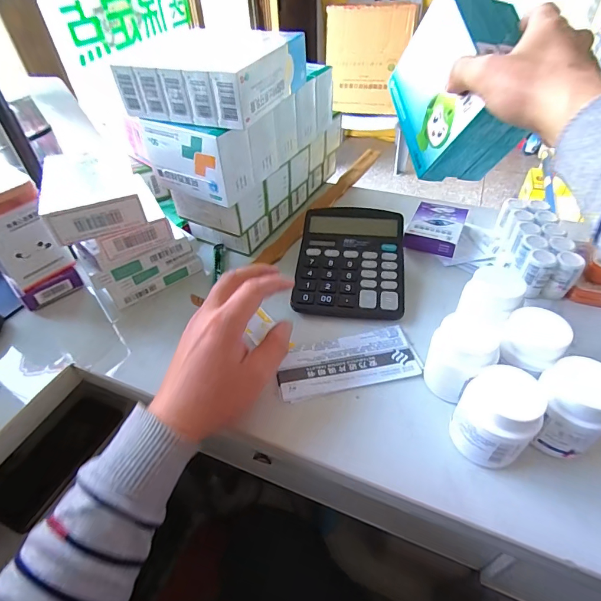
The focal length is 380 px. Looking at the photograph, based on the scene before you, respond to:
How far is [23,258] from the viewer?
394mm

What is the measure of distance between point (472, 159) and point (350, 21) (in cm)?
212.4

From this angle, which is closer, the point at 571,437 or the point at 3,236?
the point at 571,437

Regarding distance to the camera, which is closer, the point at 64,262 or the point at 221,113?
the point at 221,113

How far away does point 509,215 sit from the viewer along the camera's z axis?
44.7cm

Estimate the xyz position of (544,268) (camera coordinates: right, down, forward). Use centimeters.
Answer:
(24.2, -3.2, 37.5)

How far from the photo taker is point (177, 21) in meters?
1.411

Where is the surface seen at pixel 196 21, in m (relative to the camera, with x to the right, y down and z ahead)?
(-0.408, -1.093, 1.484)

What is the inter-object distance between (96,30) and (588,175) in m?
1.360

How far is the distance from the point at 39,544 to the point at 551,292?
47.5cm

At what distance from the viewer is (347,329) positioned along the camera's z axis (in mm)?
375

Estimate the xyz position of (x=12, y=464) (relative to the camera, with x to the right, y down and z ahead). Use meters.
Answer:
(-0.372, 0.212, 0.488)

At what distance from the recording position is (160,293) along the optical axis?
43.8cm

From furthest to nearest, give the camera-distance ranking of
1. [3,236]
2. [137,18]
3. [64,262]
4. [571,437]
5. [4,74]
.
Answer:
[137,18] > [4,74] > [64,262] > [3,236] > [571,437]

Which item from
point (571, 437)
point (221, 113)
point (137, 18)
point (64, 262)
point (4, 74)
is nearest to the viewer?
point (571, 437)

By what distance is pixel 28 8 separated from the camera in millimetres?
894

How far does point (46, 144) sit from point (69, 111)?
0.237 ft

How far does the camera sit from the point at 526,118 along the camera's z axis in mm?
264

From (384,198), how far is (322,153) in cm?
12.4

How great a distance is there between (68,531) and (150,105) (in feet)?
1.091

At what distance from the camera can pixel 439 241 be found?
0.449 m

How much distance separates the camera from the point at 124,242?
349 millimetres
